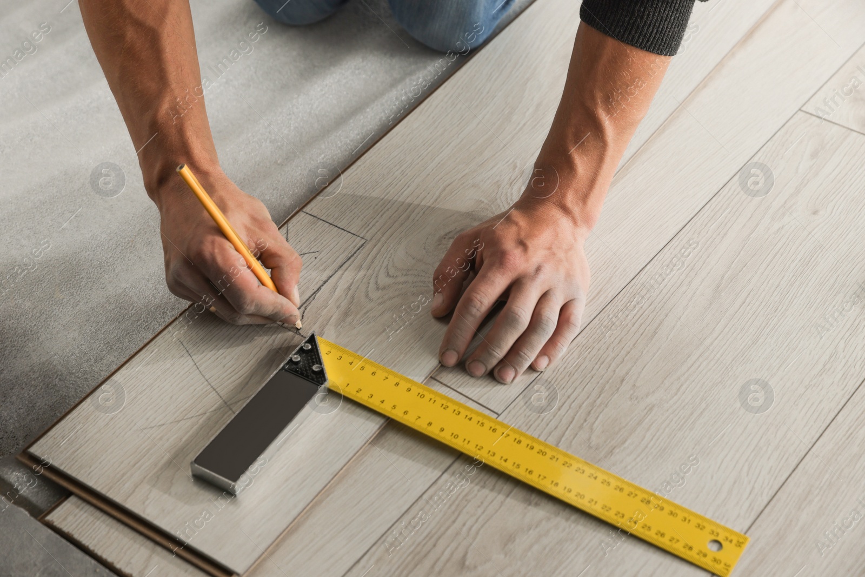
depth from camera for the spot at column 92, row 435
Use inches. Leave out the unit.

23.1

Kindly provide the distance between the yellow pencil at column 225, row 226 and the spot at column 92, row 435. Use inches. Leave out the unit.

6.5

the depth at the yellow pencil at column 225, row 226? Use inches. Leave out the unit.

22.7

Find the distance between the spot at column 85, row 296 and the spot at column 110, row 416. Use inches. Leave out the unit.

8.5

